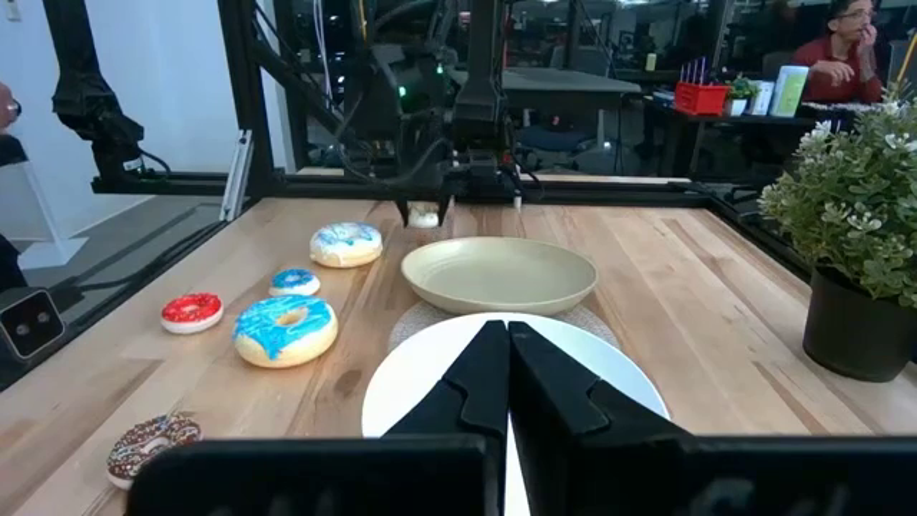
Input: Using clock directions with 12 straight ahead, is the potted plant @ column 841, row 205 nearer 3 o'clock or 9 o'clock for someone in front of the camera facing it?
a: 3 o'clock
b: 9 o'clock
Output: b
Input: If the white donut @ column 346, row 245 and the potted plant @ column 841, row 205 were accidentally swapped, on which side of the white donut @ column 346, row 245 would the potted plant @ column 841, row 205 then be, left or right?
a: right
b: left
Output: b
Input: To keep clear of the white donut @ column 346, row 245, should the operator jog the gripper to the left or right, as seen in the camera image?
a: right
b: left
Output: a
